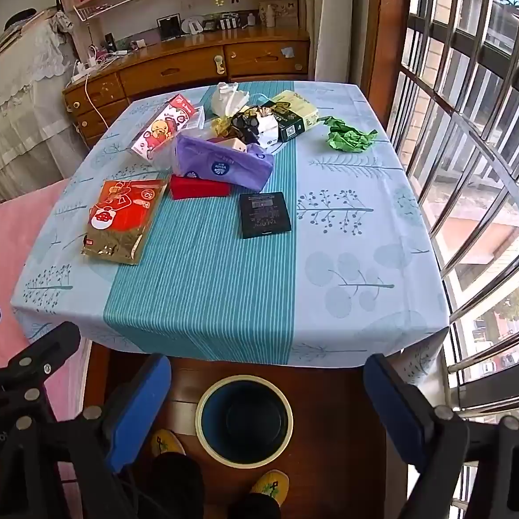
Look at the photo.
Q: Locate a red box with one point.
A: <200, 186>
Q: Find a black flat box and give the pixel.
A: <265, 214>
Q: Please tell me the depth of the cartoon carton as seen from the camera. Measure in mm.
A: Depth: 344 mm.
